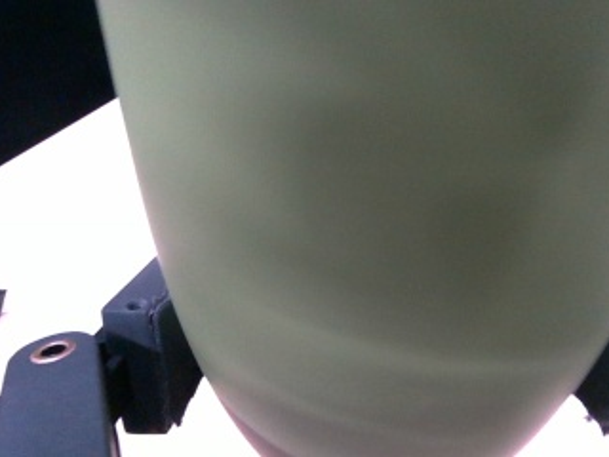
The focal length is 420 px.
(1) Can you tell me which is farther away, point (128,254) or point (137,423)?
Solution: That would be point (128,254).
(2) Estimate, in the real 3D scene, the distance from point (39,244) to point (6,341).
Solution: 9.7 centimetres or so.
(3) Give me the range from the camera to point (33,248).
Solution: Point (33,248) sits about 37.8 centimetres away.
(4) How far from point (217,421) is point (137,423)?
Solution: Around 19.5 centimetres.
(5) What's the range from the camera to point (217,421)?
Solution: Somewhere near 25.4 centimetres.
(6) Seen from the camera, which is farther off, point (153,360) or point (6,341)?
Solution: Point (6,341) is further away.
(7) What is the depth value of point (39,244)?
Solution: It's 38.1 centimetres away.
